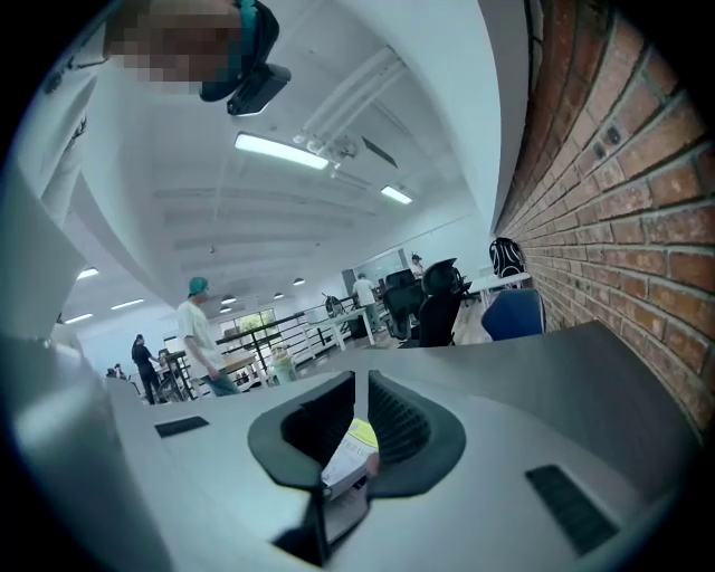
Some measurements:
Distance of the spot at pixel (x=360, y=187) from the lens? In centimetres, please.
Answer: 275.8cm
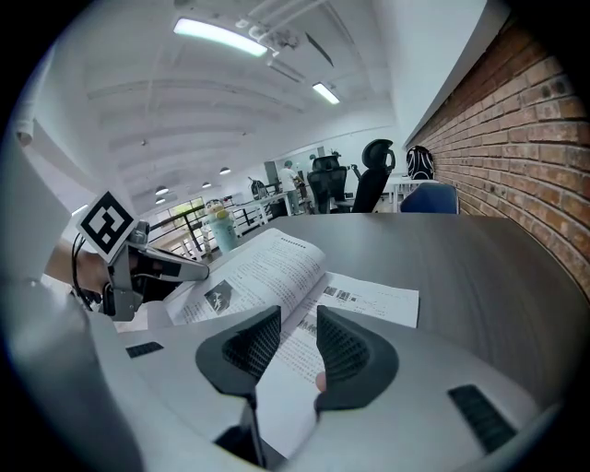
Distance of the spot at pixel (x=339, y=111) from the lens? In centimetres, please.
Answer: 344.9cm
